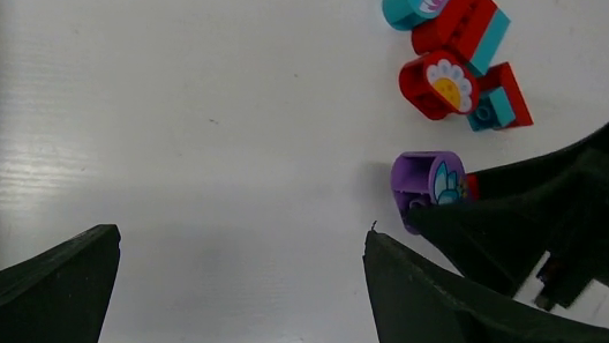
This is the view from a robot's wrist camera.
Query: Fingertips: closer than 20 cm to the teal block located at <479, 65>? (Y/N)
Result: N
